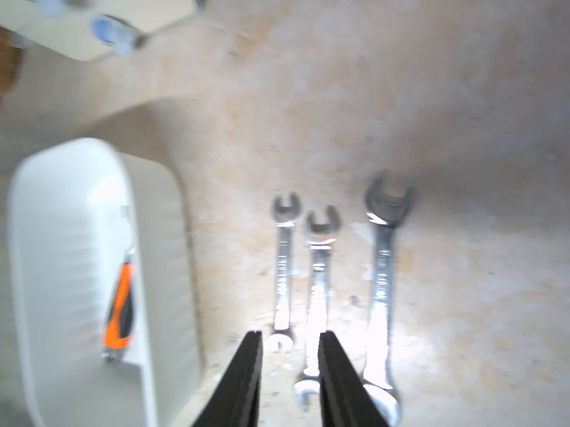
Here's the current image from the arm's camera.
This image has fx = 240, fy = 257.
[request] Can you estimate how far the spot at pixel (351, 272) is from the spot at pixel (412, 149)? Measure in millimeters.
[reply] Best guess: 91 millimeters.
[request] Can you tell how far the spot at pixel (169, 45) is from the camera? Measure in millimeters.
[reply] The spot at pixel (169, 45) sits about 225 millimeters away.
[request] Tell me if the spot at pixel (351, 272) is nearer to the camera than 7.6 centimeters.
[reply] no
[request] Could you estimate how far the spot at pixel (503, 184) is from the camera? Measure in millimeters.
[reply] About 152 millimeters from the camera.
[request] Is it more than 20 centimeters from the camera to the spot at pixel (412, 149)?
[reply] no
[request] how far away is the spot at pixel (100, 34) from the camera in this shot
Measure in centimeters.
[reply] That's 20.6 centimeters.
